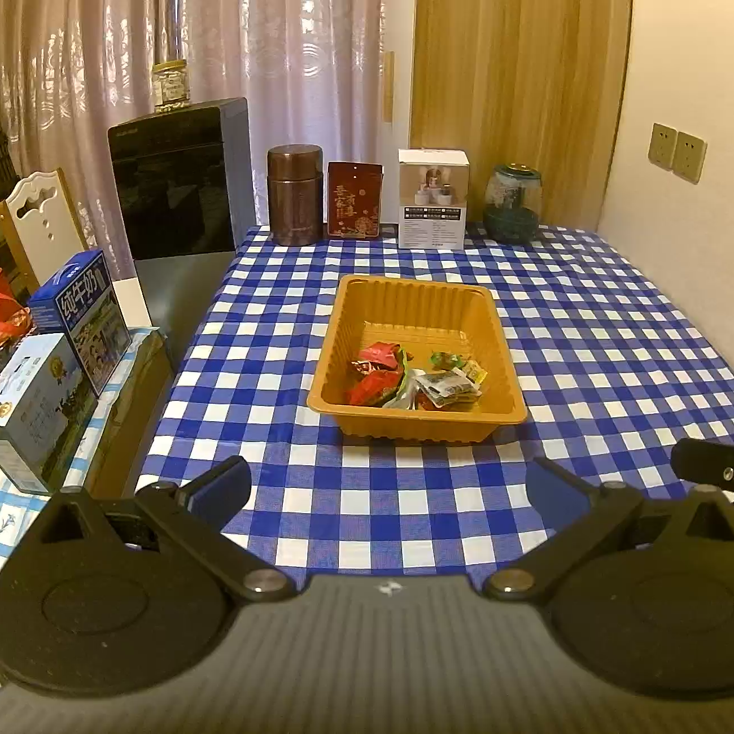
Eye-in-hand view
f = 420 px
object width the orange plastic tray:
0.21 m.
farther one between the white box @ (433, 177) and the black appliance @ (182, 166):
The black appliance.
